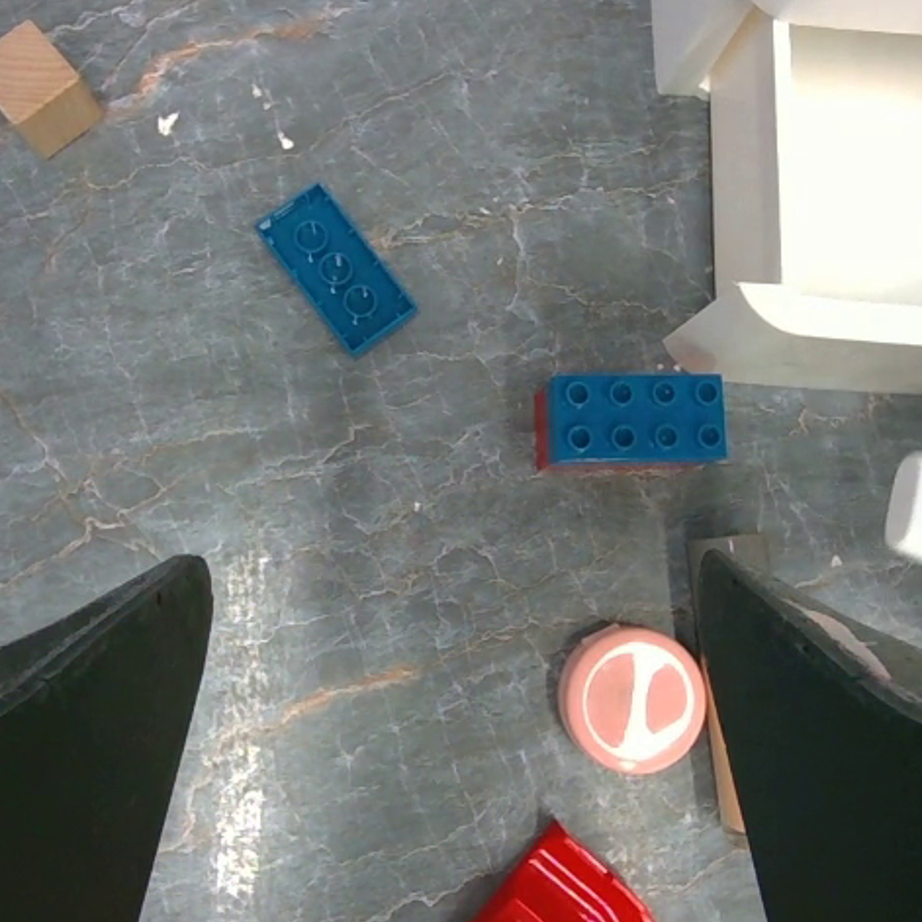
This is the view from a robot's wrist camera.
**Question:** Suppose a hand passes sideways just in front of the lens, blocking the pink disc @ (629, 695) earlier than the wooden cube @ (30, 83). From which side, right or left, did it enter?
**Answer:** right

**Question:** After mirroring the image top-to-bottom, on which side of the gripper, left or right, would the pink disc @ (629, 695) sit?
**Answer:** right

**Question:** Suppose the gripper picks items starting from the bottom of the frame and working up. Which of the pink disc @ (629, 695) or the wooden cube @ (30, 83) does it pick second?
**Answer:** the wooden cube

